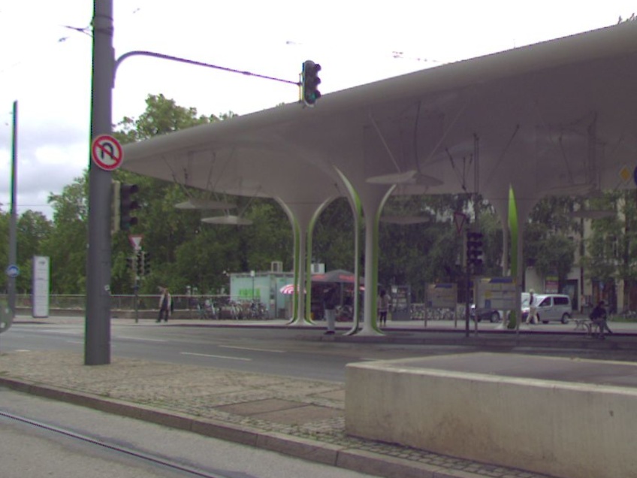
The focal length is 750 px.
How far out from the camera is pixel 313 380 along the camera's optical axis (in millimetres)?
12213

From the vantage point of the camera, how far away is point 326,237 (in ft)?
260

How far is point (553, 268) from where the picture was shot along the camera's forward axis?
56415mm

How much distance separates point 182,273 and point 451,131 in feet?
204

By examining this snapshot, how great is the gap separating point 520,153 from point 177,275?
2221 inches

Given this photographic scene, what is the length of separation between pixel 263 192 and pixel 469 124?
14341mm

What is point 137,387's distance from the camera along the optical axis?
1055 centimetres

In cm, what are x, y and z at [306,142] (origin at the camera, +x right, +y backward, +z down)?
(-30, -2382, -291)

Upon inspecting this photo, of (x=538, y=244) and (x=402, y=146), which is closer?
(x=402, y=146)

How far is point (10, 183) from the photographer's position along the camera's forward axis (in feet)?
148

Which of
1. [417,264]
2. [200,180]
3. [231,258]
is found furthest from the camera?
[231,258]

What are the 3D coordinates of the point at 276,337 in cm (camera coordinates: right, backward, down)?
(-150, -2912, 367)

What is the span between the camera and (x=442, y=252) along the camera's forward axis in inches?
2493

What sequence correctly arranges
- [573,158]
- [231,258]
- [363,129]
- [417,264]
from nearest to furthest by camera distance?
[363,129]
[573,158]
[417,264]
[231,258]

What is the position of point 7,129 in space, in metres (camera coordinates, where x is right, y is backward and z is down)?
(-17.12, -45.62, -5.92)

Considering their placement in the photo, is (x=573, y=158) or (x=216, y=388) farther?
(x=573, y=158)

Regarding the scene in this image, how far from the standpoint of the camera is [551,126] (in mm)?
24222

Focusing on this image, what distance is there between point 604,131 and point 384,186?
7.48 metres

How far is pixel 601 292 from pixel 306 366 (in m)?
51.4

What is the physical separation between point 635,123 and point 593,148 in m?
3.87

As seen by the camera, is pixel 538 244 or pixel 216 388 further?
pixel 538 244

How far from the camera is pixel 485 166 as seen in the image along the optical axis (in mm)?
29922

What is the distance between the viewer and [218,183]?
3491 centimetres
